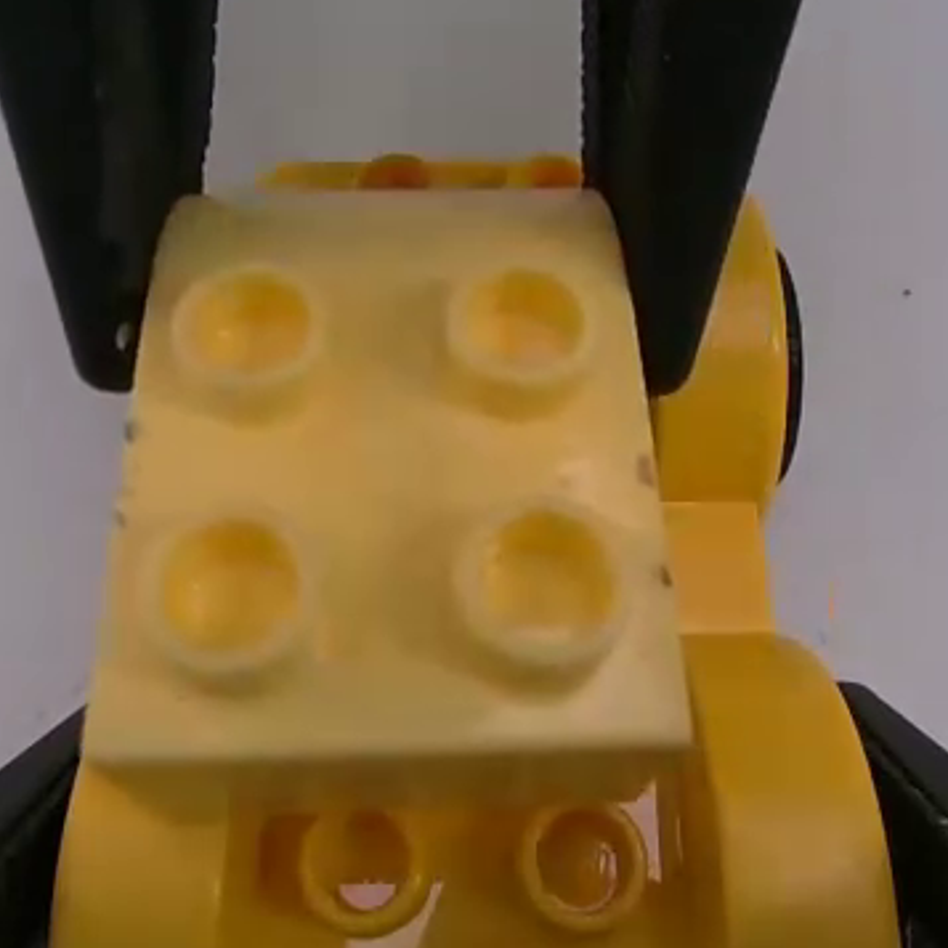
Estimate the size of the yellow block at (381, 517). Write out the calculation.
Actual size ≈ 4.1 cm
Opposite edges: (373, 192), (389, 803)
Size in the image = √((389 − 373)² + (803 − 192)²) = 611 px
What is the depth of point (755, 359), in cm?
9.1
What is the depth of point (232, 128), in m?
0.142
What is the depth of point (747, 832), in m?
0.066
